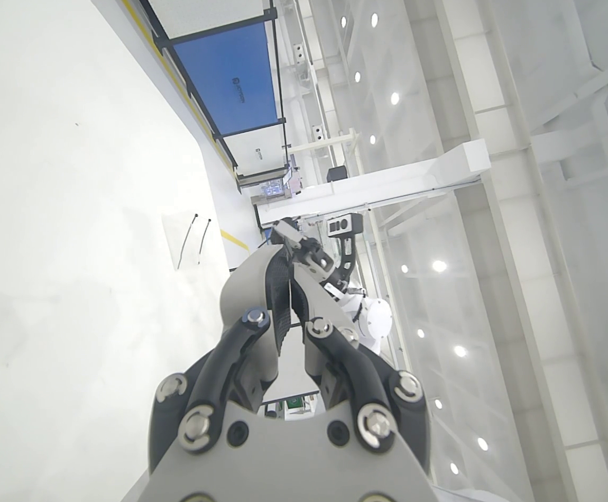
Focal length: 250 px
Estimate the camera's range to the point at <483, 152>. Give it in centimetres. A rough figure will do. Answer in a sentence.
The camera is separated from the point at <483, 152> by 239 centimetres.
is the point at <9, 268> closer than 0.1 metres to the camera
nope
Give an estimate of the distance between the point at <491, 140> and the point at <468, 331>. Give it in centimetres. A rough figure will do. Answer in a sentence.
The segment joining the point at <491, 140> and the point at <468, 331> has a length of 228 centimetres.
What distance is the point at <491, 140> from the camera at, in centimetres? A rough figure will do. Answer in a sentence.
Looking through the camera, the point at <491, 140> is about 247 centimetres away.
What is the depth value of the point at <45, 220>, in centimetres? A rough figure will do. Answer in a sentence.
The distance from the camera to the point at <45, 220> is 19 centimetres.
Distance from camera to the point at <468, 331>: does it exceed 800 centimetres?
nope
